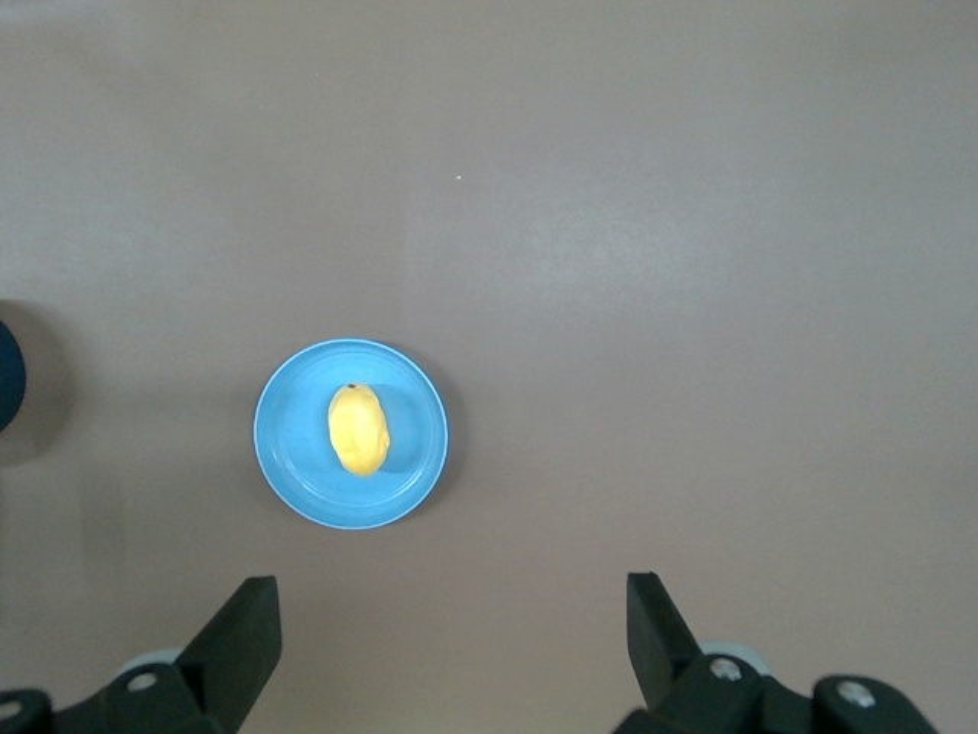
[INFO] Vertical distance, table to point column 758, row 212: 0.0 inches.
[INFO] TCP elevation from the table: 17.9 inches.
